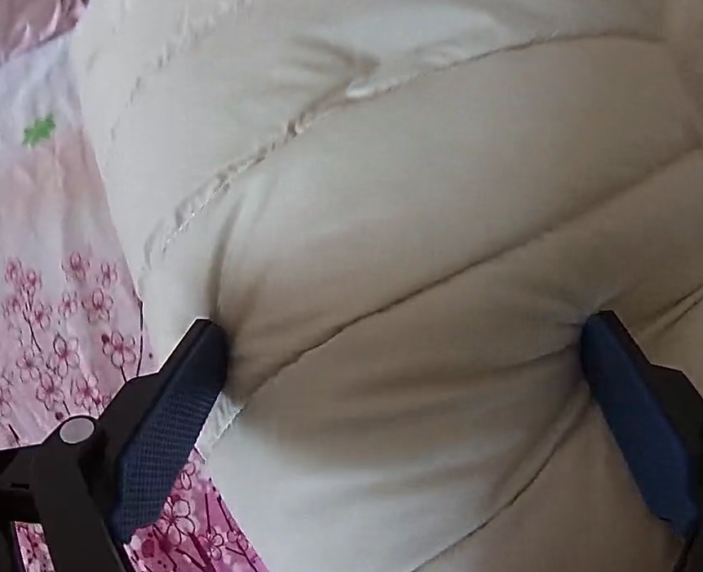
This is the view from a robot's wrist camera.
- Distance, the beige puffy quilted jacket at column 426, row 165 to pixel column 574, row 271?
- It's about 41 mm.
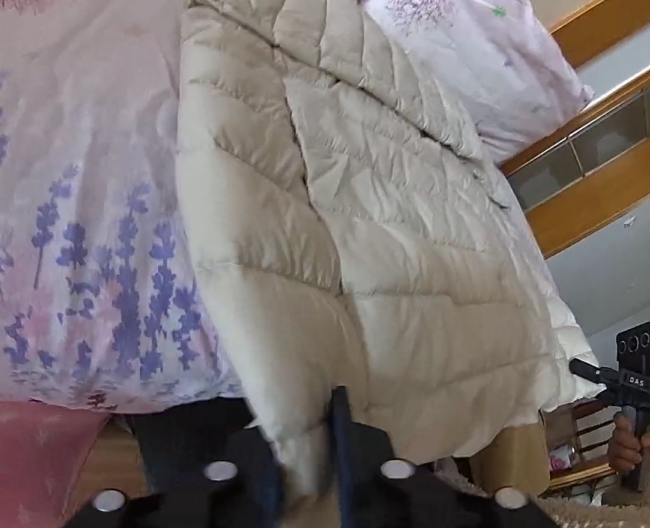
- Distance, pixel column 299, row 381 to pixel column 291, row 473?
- It's about 26 mm.
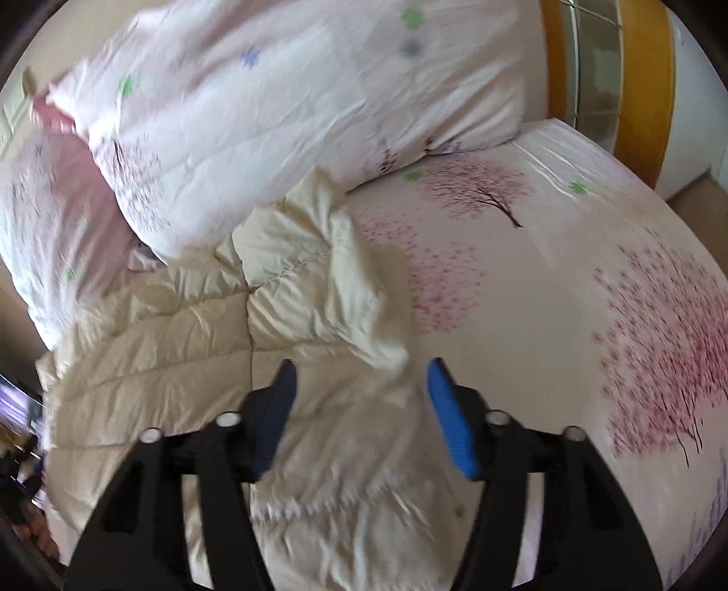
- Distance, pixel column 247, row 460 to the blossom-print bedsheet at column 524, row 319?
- It's about 165 mm.
